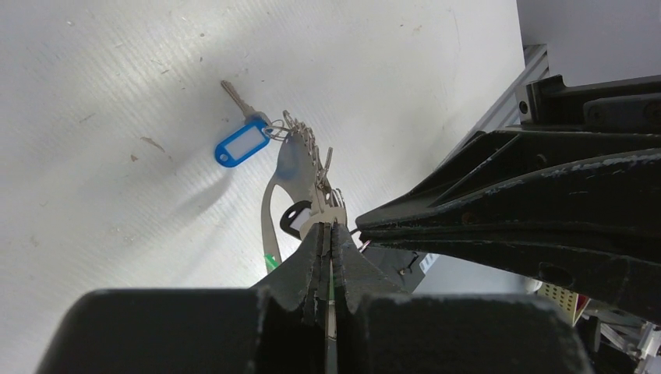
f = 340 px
The maximum extent of the blue tag is roughly 1.9 inches.
A gripper closing on the blue tag needs an opening of about 0.9 inches.
